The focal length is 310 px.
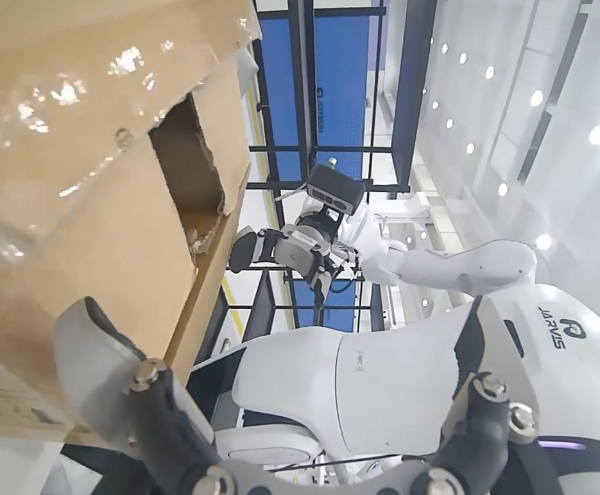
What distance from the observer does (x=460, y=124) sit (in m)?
5.545

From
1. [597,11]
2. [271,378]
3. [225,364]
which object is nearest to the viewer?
[271,378]

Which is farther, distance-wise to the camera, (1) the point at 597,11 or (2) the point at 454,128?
(2) the point at 454,128

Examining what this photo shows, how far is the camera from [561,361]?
33.5 cm

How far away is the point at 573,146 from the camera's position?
147.68 inches

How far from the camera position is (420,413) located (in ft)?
1.356

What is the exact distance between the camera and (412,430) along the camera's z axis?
41.5 centimetres

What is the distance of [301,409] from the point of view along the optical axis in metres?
0.469

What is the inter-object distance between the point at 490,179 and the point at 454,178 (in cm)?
70.7

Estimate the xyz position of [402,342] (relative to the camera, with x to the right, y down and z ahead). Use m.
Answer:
(0.173, 0.159, 0.492)

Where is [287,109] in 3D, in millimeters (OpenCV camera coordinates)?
(-116, -1291, 3057)

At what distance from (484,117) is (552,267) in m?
2.708

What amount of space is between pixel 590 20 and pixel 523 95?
113.9 cm

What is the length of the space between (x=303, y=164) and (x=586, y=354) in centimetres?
90.1

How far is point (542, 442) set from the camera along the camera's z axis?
1.016ft

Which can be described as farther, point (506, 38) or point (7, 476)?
point (506, 38)

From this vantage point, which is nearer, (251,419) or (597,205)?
(251,419)

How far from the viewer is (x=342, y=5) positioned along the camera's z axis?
2.528 meters

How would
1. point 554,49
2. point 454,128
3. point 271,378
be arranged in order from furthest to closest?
point 454,128, point 554,49, point 271,378

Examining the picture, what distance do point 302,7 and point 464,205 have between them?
514.9 cm

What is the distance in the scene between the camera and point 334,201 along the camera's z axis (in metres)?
0.380

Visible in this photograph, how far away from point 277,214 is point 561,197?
387.0 cm

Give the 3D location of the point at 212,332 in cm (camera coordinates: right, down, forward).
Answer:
(-55.4, 53.6, 194.6)
